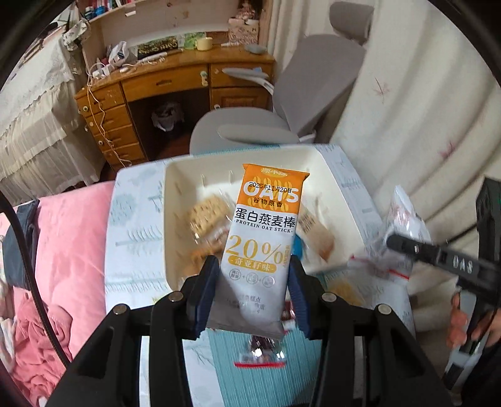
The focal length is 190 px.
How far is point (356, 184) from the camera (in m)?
0.462
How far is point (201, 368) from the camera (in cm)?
24.1
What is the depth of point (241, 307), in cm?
9.5
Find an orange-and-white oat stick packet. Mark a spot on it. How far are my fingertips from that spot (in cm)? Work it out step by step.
Where the fingertips would meet: pixel (249, 262), depth: about 13.1 cm
Orange-and-white oat stick packet: pixel (247, 304), depth: about 9.6 cm
Forward = object depth - fingertip depth = 9.6 - 13.1 = -3.5 cm
Right of the fingertips: about -0.1 cm
Down from the fingertips: about 1.5 cm
Total distance = sqrt(forward^2 + right^2 + down^2) = sqrt((-3.5)^2 + (-0.1)^2 + 1.5^2) = 3.8 cm
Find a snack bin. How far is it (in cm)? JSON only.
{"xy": [192, 178], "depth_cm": 39.0}
